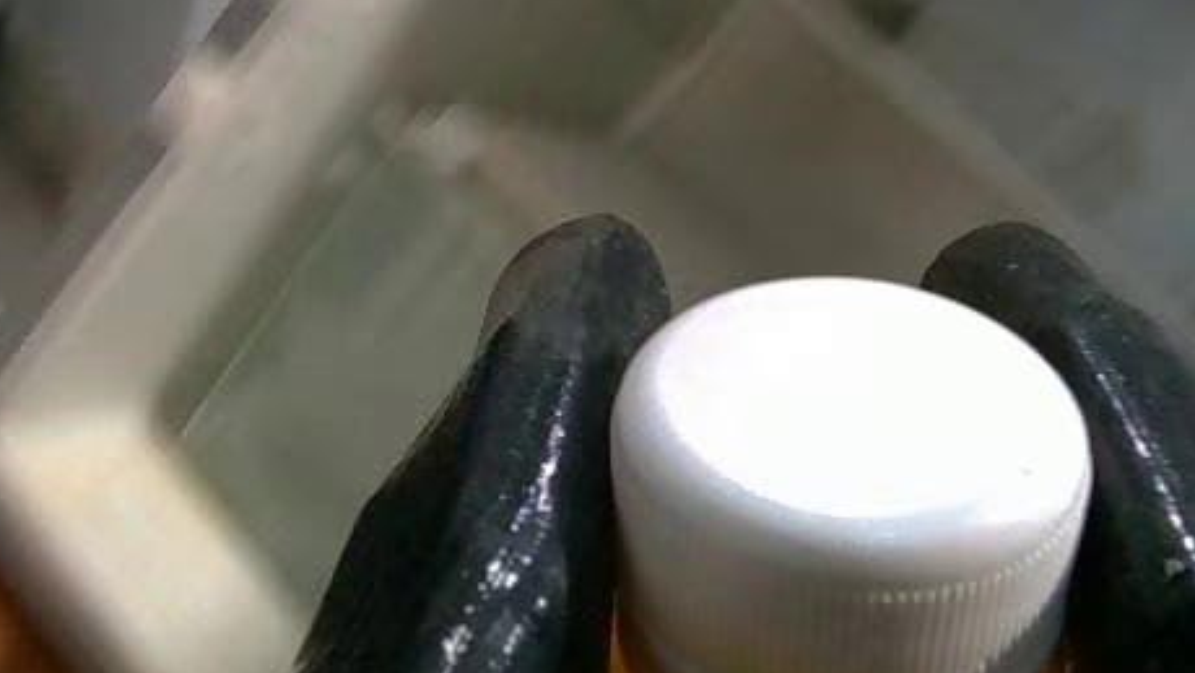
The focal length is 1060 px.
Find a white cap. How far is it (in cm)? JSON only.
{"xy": [853, 474], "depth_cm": 5.8}
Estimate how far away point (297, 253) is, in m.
0.528
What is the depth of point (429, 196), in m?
0.511
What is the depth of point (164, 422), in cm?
53.4
